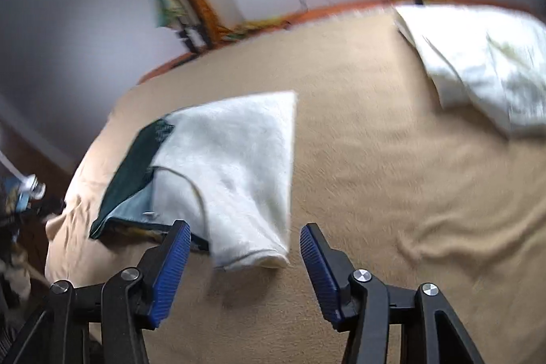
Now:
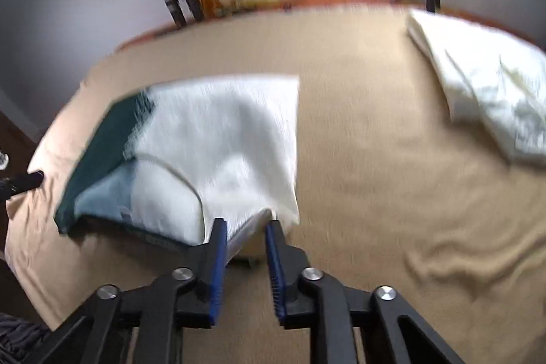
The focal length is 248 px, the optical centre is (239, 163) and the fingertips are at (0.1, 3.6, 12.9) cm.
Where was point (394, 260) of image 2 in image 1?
[385, 244]
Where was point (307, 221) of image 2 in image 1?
[302, 215]
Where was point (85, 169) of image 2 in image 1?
[117, 191]
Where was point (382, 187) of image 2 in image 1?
[372, 178]
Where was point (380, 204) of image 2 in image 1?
[371, 194]
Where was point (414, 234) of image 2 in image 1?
[405, 219]
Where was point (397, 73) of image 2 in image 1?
[386, 70]
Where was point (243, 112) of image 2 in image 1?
[245, 126]
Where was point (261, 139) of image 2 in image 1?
[261, 147]
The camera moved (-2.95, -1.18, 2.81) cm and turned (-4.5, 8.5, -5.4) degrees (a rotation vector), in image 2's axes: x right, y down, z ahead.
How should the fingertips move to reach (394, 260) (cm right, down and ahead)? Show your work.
Same point in image 1: (385, 244)
Lens distortion: too large to triangulate
Estimated depth ≈ 13.4 cm
Right of the camera ≈ 10.5 cm
Down from the camera ≈ 6.5 cm
From the fingertips = (right, down, depth) − fingertips = (10.5, 6.5, 13.4) − (0.1, 3.6, 12.9) = (10.4, 2.9, 0.5) cm
Is that point where the fingertips would close? no
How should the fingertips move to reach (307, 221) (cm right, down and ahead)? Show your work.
Same point in image 1: (302, 215)
Lens distortion: small
Corrected for the turn = (302, 215) rotated by (4.5, -8.5, 5.4) degrees = (259, 198)
Disparity in x = 259 − 307 = -48 px
Pixels from centre = 259 − 239 = 20 px
Depth = (focal length × move right − pixels from centre × move ahead) ÷ disparity = (248 × (-2.95) − 20 × 2.81) ÷ (-48) = (-731.6 − 56.2) ÷ (-48) = -787.8 ÷ (-48) = 16.4 cm
Right of the camera ≈ 4.7 cm
Down from the camera ≈ 4.0 cm
From the fingertips = (right, down, depth) − fingertips = (4.7, 4.0, 16.4) − (0.1, 3.6, 12.9) = (4.6, 0.4, 3.5) cm
Is that point where the fingertips would close? no
